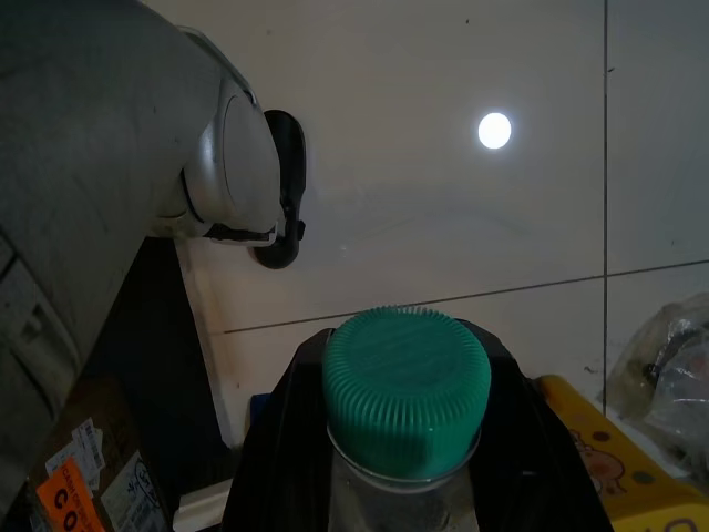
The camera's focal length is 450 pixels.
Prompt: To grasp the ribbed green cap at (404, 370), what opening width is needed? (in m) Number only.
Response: 0.025

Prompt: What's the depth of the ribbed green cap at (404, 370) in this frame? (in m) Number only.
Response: 0.068

